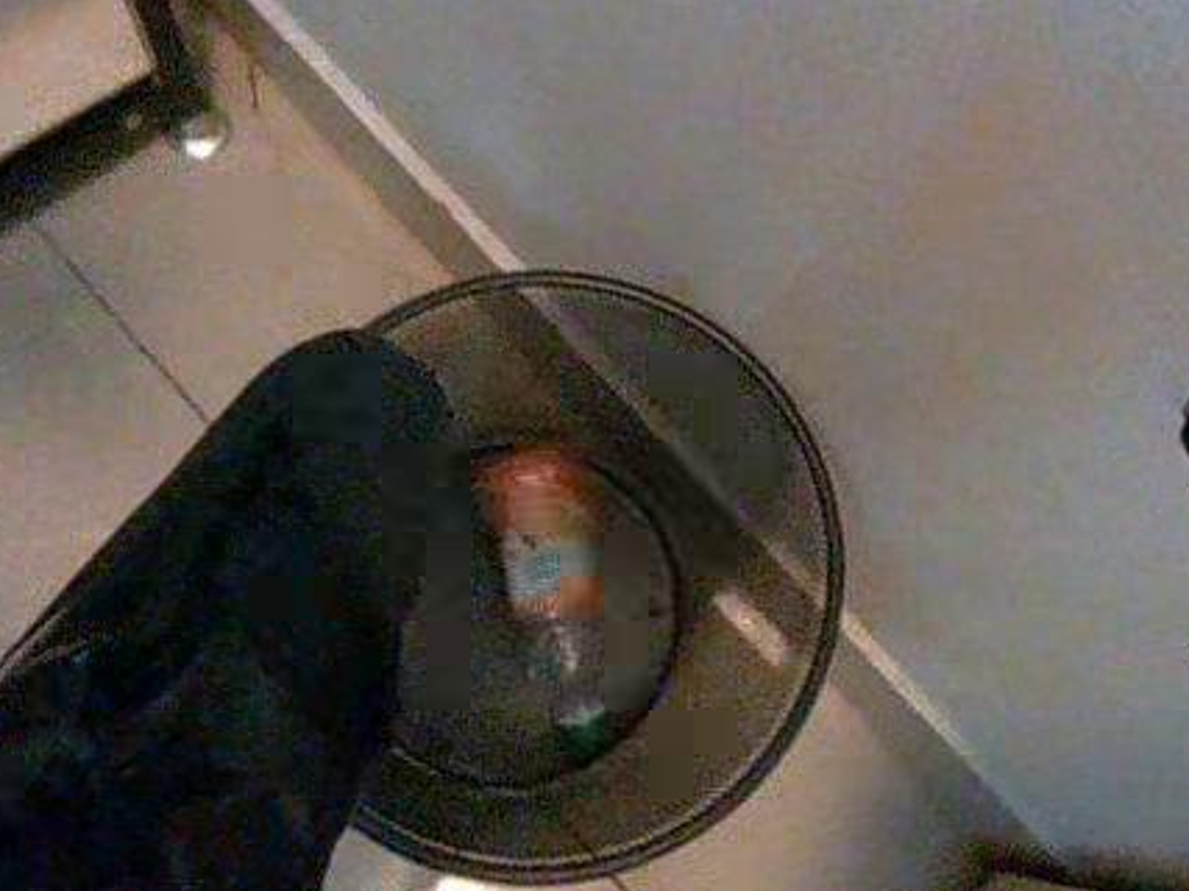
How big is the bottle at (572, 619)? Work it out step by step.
Physical size ~ 18.8 cm
Edge pixels: (525, 449), (607, 742)
Size in the image = sqrt((607 - 525)**2 + (742 - 449)**2) = 304 px
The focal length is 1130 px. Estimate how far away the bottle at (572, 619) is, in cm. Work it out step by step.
Distance = focal length * physical size / size in the image = 1130 * 18.8 / 304 = 69.9 cm
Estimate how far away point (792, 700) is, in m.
0.539
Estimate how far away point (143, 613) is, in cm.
6.3
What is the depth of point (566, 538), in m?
0.723
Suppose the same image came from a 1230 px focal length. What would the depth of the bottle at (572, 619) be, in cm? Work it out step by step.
Distance = focal length * physical size / size in the image = 1230 * 18.8 / 304 = 76.1 cm
